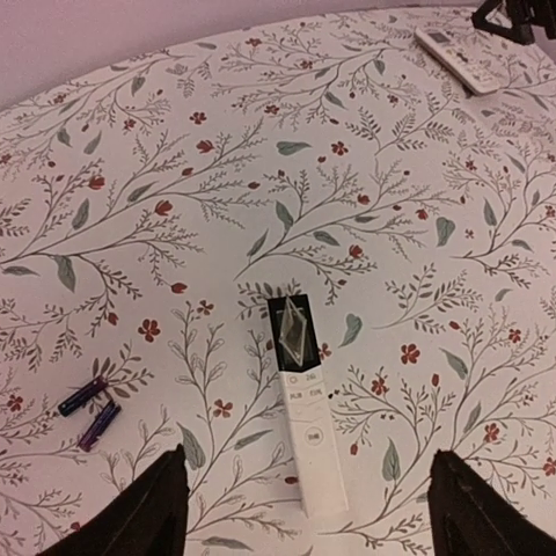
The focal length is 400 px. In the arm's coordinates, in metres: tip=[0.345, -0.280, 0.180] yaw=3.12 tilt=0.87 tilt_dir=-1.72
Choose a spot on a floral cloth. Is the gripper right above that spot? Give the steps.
Floral cloth: at (482, 248)
Going straight down, the gripper lands at: (271, 450)
Error right in the image ~ 0.188 m
Error up in the image ~ 0.168 m
Image right, in the arm's axes = (cos(yaw), sin(yaw)) = (cos(3.12), sin(3.12)) = (-1.000, 0.022)
Image up, in the arm's axes = (-sin(yaw), cos(yaw)) = (-0.022, -1.000)
Move = error right * image right + error up * image up = 0.188 * (-1.000, 0.022) + 0.168 * (-0.022, -1.000) = (-0.192, -0.164) m
New position = tip + move = (0.345, -0.280) + (-0.192, -0.164) = (0.153, -0.444) m
Distance to move = sqrt((-0.192)**2 + (-0.164)**2) = 0.253 m
Lined up (within 0.02 m)? 0.253 >= 0.02, so no
